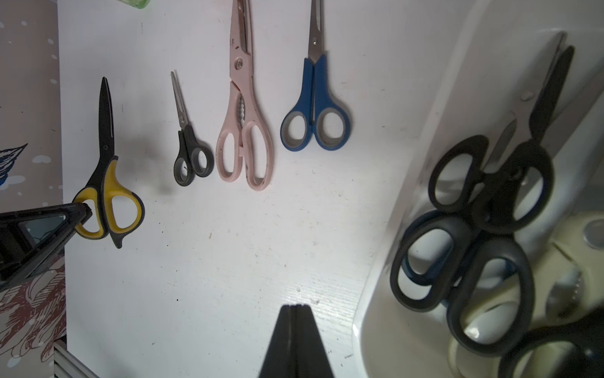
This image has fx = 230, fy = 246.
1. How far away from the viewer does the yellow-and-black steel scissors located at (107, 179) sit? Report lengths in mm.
237 millimeters
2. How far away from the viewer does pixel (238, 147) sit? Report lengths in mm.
244 millimeters
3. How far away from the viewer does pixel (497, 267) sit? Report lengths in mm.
160 millimeters
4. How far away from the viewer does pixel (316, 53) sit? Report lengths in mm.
205 millimeters
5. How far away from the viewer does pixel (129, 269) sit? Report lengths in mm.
351 millimeters
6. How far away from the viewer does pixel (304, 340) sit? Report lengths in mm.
74 millimeters
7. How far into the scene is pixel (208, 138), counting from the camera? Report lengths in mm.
270 millimeters
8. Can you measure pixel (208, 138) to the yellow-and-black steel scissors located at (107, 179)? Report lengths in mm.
113 millimeters
